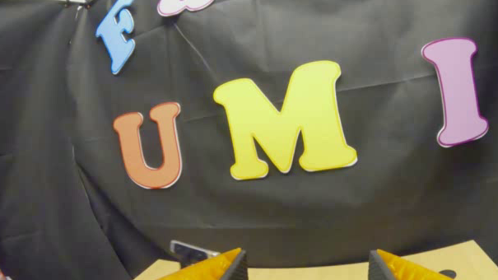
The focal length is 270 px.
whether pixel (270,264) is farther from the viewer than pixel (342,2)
Yes
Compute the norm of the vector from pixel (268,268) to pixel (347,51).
775 millimetres
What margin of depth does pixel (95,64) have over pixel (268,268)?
203 millimetres
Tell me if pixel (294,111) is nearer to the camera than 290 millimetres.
No
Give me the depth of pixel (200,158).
795 millimetres
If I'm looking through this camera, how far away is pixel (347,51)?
621 millimetres
